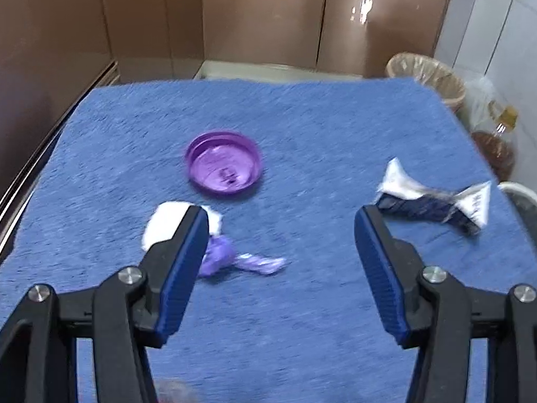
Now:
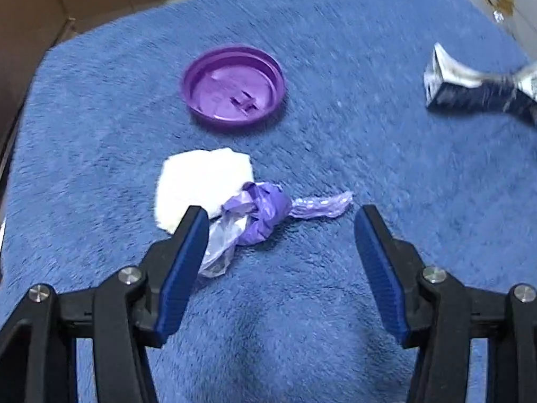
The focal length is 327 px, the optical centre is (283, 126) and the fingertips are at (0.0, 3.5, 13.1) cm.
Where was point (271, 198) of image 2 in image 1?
[223, 247]
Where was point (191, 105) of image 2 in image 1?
[190, 169]
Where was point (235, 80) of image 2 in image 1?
[227, 157]
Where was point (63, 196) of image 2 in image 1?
[79, 207]
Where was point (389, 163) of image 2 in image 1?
[323, 246]
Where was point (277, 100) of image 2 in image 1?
[253, 179]
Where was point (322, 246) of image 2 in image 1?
[253, 291]
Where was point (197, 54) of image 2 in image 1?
[205, 130]
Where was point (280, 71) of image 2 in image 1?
[262, 158]
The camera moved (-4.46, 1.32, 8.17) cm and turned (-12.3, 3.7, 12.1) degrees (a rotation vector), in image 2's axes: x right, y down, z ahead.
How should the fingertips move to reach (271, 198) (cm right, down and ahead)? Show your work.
In image 1: (223, 247)
Lens distortion: too large to triangulate
Depth ~ 19.2 cm
Right of the camera = (x - centre x) * depth / focal length = (271 - 283) * 19.2 / 327 = -0.7 cm
Down from the camera = (y - centre y) * depth / focal length = (198 - 126) * 19.2 / 327 = 4.2 cm
Offset = (right, down, depth) - fingertips = (-0.7, 4.2, 19.2) - (0.0, 3.5, 13.1) = (-0.7, 0.7, 6.1) cm
Between the fingers? no
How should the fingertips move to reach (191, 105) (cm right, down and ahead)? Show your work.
In image 1: (190, 169)
Lens distortion: too large to triangulate
Depth ~ 24.9 cm
Right of the camera ~ -7.2 cm
Down from the camera ~ -1.6 cm
Offset = (right, down, depth) - fingertips = (-7.2, -1.6, 24.9) - (0.0, 3.5, 13.1) = (-7.2, -5.1, 11.8) cm
Between the fingers? no
